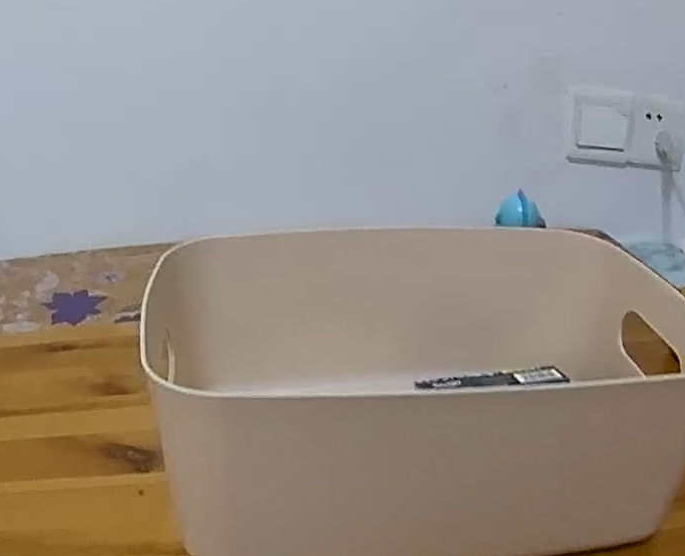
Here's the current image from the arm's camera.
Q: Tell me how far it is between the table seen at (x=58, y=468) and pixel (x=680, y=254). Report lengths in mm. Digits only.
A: 811
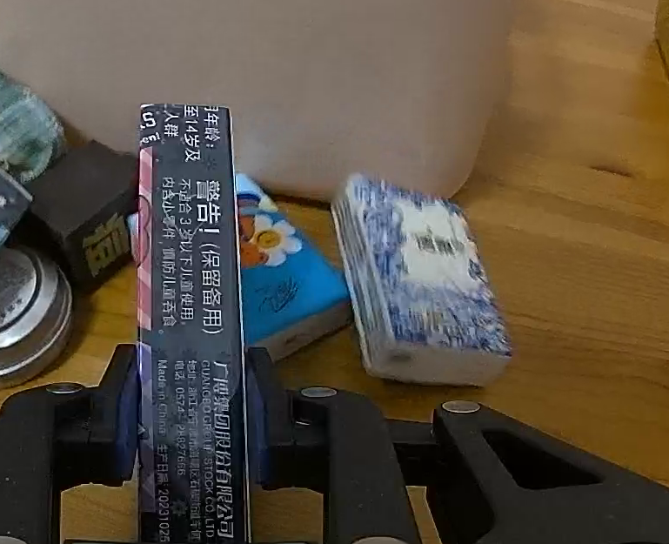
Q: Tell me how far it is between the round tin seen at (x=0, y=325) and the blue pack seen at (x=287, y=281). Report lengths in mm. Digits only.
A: 90
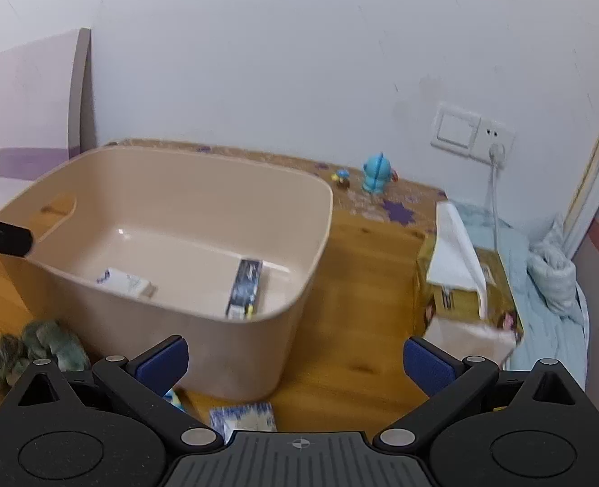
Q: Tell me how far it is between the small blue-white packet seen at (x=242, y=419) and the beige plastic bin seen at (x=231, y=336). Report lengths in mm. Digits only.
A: 83
